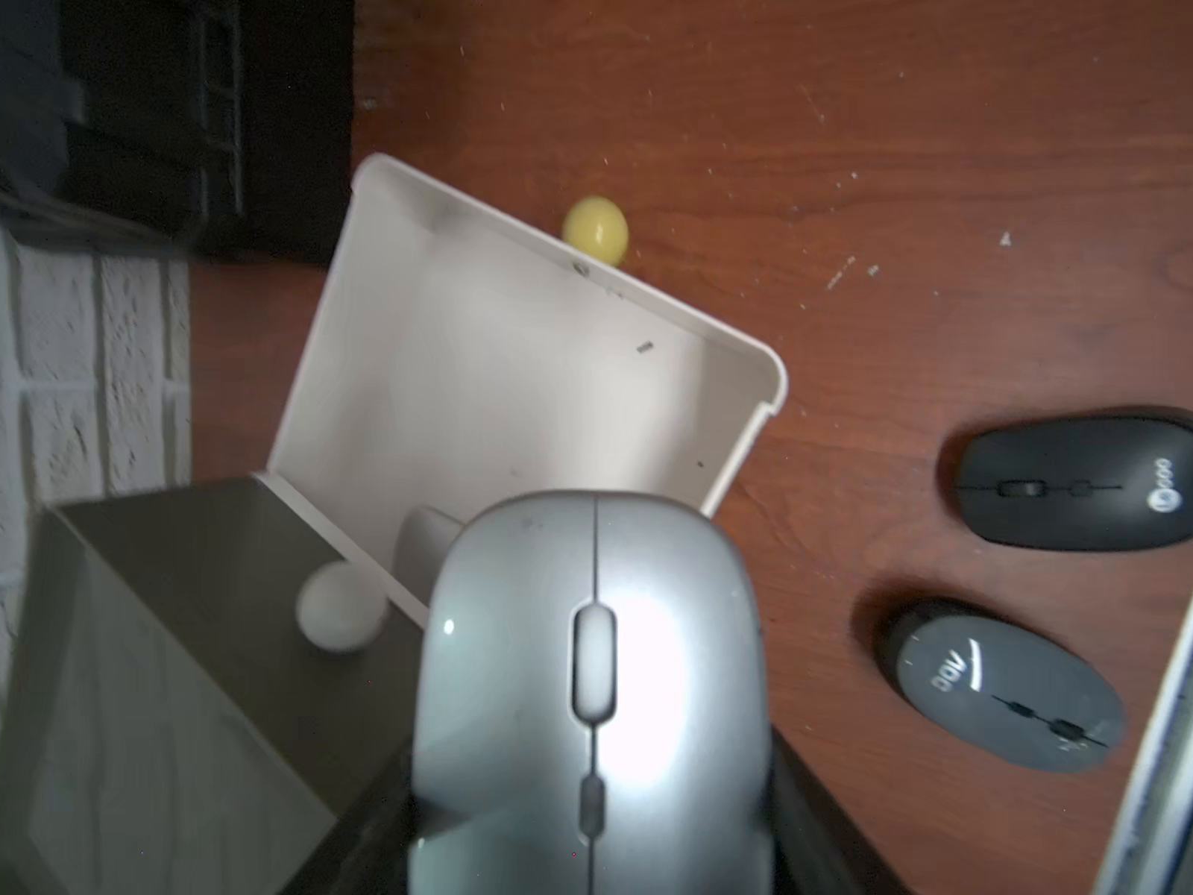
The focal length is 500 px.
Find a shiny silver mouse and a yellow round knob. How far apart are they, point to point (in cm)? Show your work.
Shiny silver mouse: pixel (595, 732), depth ≈ 7.5 cm
Yellow round knob: pixel (595, 225), depth ≈ 24.9 cm
Difference across the image ≈ 14.7 cm
Depth difference = 24.9 - 7.5 = 17.4 cm
Total distance = √(difference across the image² + depth difference²) = √(14.7² + 17.4²) = 22.8 cm
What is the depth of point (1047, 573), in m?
0.253
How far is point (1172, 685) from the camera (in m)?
0.241
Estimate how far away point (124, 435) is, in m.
0.429
